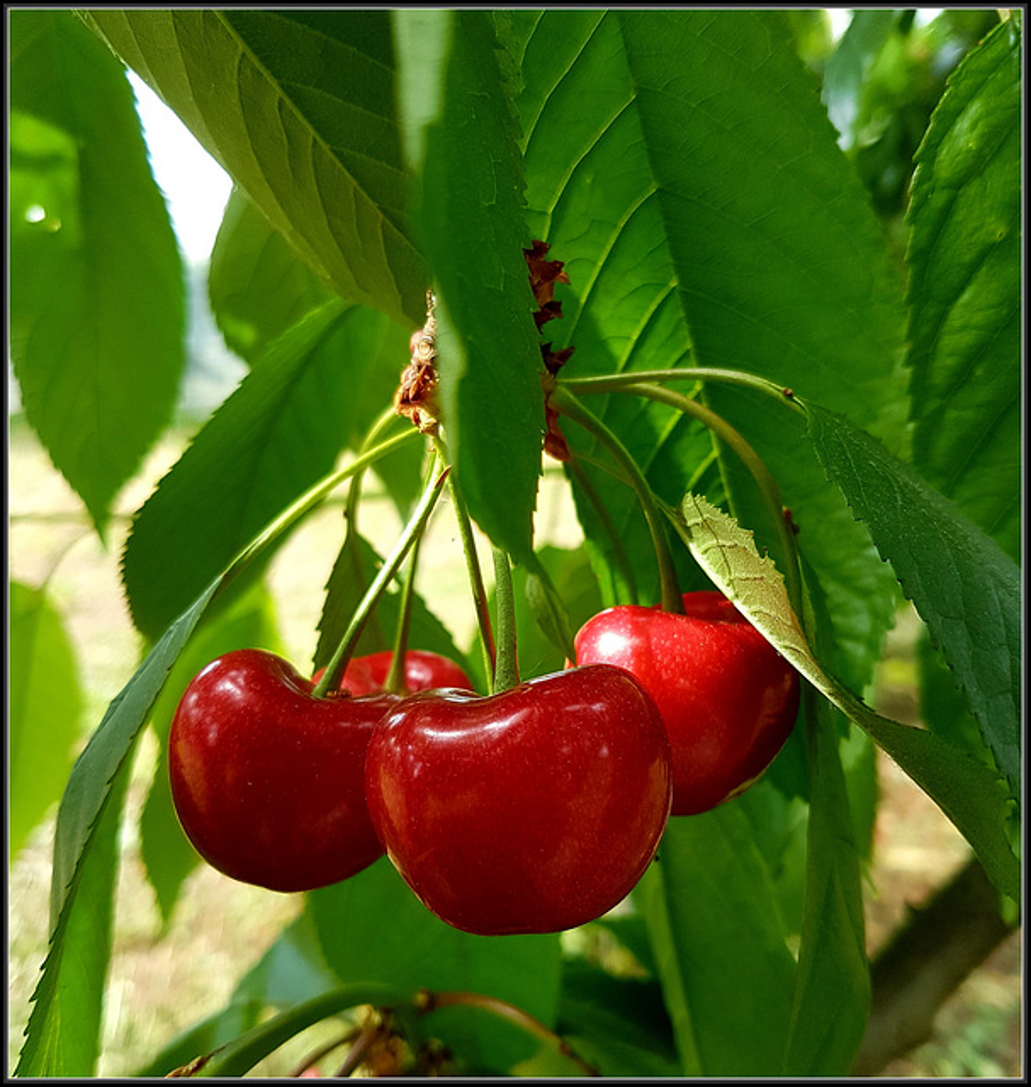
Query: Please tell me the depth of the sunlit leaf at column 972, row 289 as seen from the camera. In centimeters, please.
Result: That's 17.4 cm.
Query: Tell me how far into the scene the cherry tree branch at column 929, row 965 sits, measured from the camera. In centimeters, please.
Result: The depth is 23.1 cm.
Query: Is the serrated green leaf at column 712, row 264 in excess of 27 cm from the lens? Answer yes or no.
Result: No.
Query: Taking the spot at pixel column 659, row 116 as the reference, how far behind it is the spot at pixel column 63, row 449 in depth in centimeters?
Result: 3.4 cm.
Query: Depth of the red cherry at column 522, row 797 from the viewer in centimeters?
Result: The camera is 13.5 cm from the red cherry at column 522, row 797.
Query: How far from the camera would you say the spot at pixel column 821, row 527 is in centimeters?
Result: Maybe 18.2 cm.
